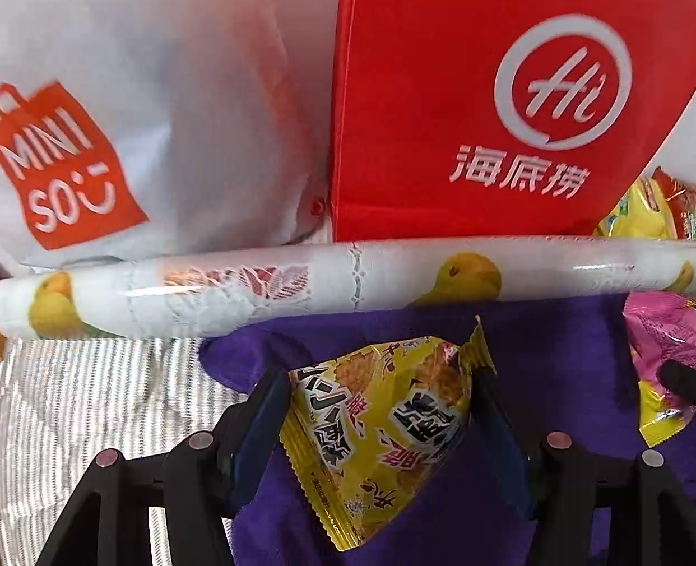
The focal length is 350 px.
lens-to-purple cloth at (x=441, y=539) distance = 14.5 cm
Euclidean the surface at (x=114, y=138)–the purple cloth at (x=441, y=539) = 24.9 cm
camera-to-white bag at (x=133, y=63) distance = 8.5 cm
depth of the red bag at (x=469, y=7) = 9.9 cm
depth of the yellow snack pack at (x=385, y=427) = 9.5 cm
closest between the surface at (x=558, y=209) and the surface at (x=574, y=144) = the surface at (x=574, y=144)
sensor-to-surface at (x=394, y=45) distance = 11.7 cm
